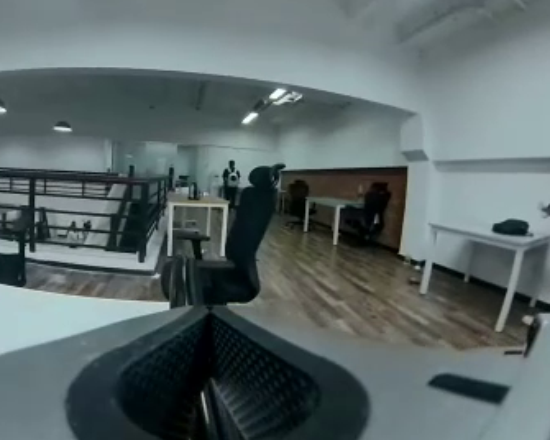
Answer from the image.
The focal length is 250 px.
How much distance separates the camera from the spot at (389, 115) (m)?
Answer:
~4.140 metres.
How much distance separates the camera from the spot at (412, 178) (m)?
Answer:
~3.713 metres.
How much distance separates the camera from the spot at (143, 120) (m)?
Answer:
~3.863 metres.
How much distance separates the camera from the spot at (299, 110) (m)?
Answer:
~5.068 metres.
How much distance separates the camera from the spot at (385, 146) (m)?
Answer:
~4.286 metres.
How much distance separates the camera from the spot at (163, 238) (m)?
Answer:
~3.403 metres.
